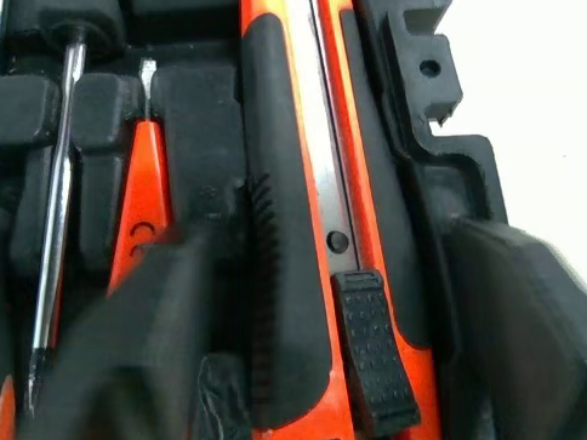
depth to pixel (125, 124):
11 centimeters
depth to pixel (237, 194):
11 centimeters
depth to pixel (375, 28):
12 centimeters
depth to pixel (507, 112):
13 centimeters
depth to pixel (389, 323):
10 centimeters
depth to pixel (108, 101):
11 centimeters
